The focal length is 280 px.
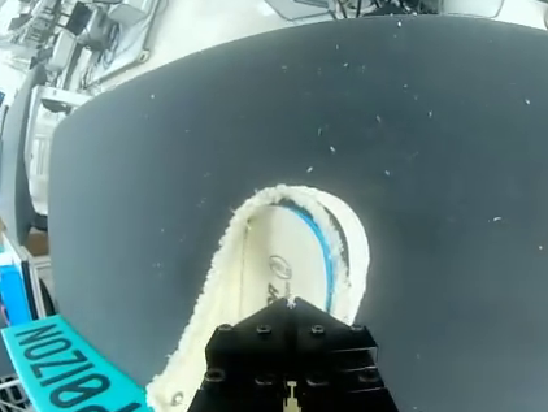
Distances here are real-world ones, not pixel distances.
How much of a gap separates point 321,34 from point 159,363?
0.348 m

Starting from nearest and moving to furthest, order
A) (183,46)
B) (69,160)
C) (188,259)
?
(188,259) → (69,160) → (183,46)

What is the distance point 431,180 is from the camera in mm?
138

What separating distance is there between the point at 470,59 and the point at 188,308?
11.29 inches

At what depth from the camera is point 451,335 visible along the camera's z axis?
0.130 meters

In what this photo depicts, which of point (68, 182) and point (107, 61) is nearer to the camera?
point (68, 182)

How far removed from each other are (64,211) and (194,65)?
33.8 centimetres

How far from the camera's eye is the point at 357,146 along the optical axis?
6.17 inches

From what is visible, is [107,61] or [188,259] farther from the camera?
[107,61]

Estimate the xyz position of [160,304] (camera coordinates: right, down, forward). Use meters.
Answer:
(-0.112, 0.096, 0.240)

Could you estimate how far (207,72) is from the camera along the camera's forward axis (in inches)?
8.26

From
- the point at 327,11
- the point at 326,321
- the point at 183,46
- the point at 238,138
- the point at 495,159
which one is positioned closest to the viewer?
the point at 326,321

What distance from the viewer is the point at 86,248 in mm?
315

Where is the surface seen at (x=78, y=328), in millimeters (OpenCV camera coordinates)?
(-354, 217, 363)

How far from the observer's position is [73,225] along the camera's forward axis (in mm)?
337

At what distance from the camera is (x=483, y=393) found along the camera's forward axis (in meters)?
0.114

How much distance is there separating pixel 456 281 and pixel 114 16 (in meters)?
1.963

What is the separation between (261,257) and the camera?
0.133 m

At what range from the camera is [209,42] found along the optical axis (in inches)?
44.82

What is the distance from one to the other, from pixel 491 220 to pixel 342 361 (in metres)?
0.121

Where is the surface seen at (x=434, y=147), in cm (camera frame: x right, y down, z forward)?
(9.2, -3.4, 13.6)

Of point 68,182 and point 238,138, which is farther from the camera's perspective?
point 68,182

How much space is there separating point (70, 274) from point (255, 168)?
39.3 cm
